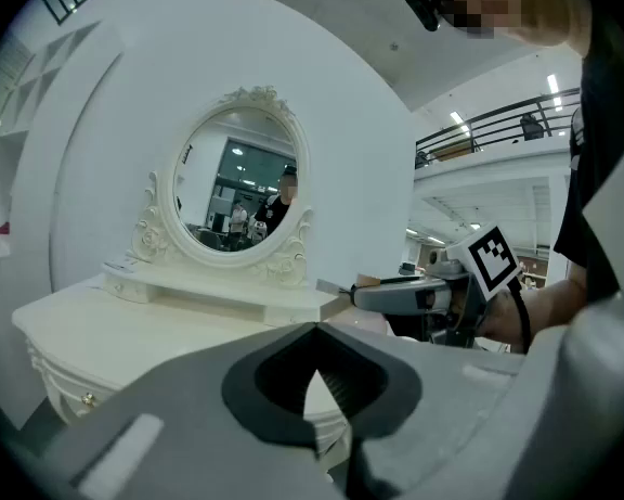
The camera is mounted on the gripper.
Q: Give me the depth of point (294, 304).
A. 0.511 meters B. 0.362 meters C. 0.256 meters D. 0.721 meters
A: A
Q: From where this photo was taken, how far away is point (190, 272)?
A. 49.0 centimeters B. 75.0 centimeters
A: A
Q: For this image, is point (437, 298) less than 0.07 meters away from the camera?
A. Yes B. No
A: B
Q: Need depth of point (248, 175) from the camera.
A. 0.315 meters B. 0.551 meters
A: B
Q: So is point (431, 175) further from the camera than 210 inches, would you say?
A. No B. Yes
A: A
